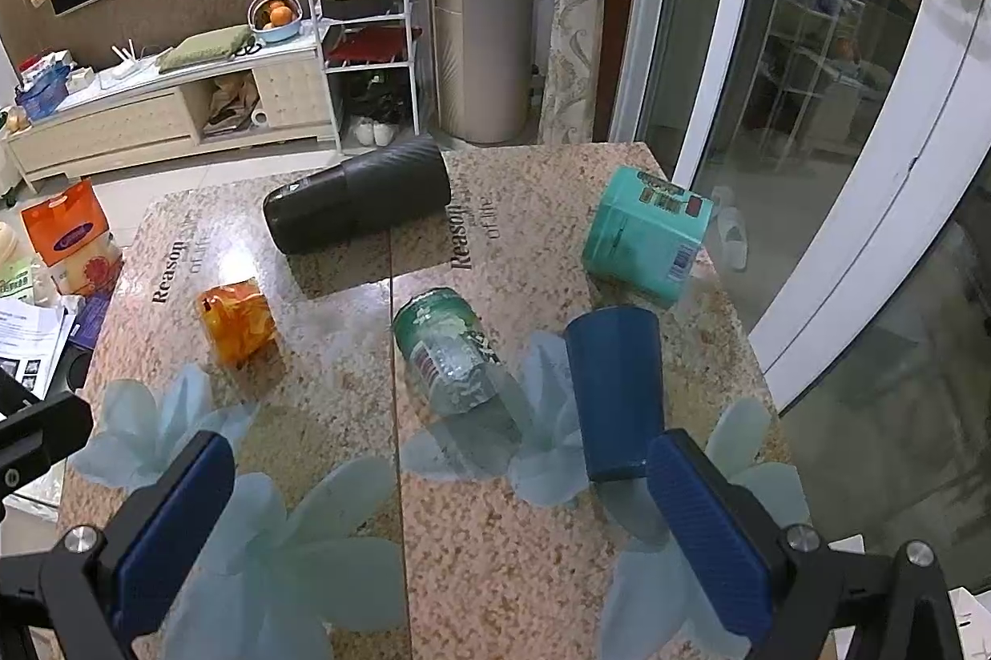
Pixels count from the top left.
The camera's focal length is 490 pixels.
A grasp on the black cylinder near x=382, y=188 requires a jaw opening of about 0.072 meters.
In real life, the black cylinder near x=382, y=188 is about 0.174 meters long.
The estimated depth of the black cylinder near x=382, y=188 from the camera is 0.442 meters.
